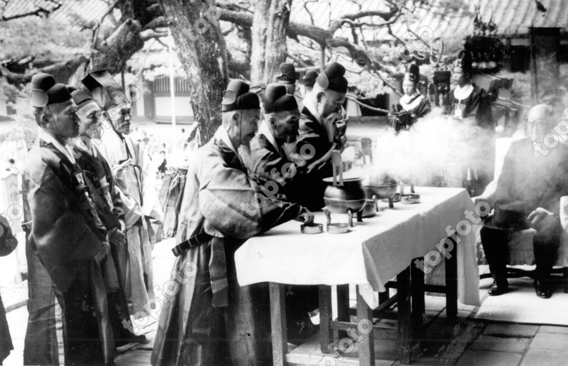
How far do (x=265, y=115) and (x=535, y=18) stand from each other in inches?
103

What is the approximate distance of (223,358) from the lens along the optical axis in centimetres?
423

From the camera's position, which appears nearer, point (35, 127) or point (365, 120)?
point (35, 127)

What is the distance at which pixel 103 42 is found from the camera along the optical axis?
5.29 m

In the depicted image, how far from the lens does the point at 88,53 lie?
520 cm

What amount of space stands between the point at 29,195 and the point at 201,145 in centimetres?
166

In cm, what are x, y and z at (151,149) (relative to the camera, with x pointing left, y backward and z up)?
(120, -555, 30)

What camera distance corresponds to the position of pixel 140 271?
526 centimetres

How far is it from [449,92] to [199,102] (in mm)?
2396

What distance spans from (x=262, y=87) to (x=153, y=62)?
3.19ft

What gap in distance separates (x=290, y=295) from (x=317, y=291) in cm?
35

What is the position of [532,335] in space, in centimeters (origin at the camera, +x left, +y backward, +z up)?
(-198, -491, -122)

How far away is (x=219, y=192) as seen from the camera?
399cm

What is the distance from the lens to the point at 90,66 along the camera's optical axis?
5.16 m

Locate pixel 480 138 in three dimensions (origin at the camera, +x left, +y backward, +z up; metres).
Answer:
(-1.92, -5.99, 0.44)

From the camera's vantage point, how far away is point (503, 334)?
499 centimetres

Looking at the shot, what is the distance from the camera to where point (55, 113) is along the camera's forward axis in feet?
14.4

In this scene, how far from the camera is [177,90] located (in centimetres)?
550

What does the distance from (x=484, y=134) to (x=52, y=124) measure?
12.9 ft

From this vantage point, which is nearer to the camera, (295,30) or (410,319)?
(410,319)
